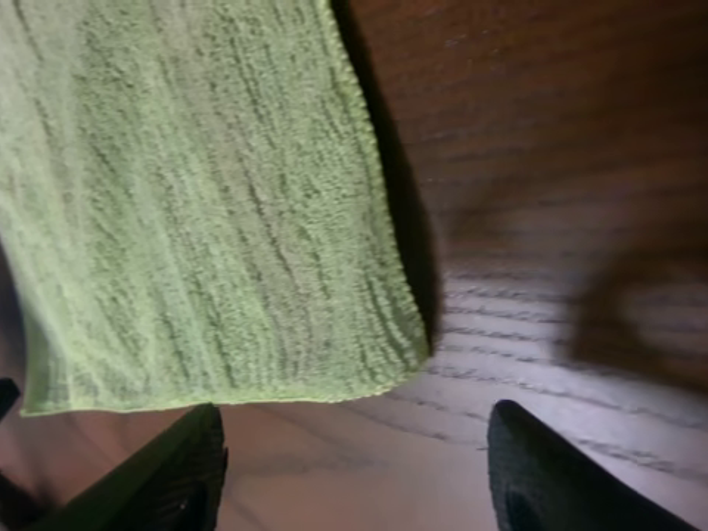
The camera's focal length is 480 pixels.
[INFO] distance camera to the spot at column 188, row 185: 16.7 cm.
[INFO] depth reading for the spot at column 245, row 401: 18.2 cm.
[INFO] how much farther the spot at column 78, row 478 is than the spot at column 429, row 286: 24.7 cm.
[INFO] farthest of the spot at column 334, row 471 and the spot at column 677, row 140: The spot at column 334, row 471.
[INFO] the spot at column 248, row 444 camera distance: 19.3 cm.
